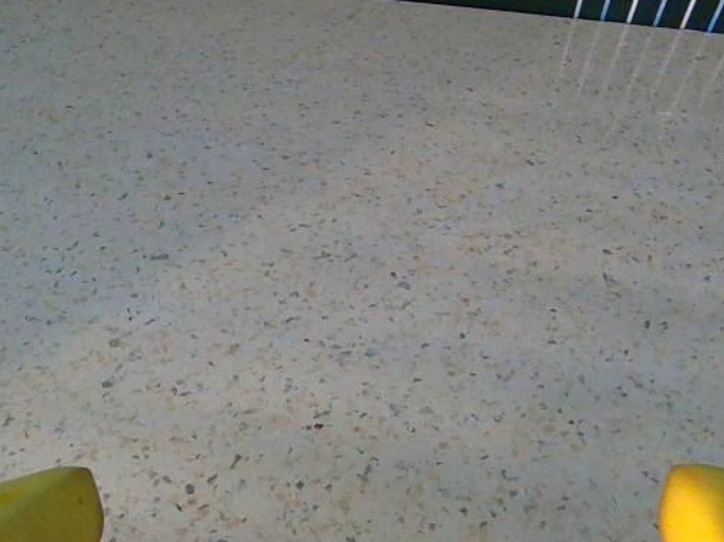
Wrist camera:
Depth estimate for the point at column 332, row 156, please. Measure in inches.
11
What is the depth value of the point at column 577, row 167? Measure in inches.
11
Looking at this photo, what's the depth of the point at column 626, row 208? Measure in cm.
26
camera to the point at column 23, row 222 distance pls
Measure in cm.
25
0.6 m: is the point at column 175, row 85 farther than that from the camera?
no
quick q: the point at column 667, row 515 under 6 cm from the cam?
no
